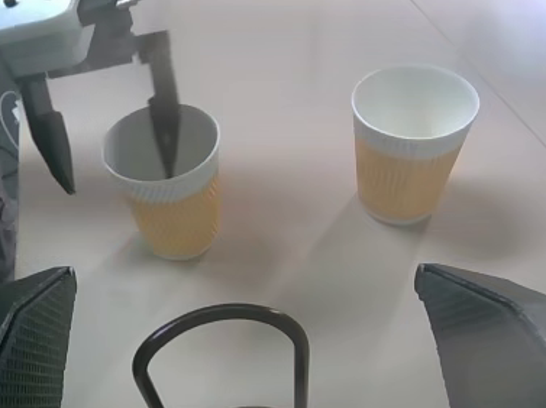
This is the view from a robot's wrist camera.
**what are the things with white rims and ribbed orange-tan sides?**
two paper cups

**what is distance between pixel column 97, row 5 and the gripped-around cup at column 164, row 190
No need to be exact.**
approximately 11 centimetres

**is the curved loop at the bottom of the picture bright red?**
no, the curved loop is black or very dark, not red.

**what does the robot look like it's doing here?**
a gripper seems to be grasping the left paper cup by its wall.

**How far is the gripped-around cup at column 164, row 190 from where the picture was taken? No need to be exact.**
approximately 32 centimetres

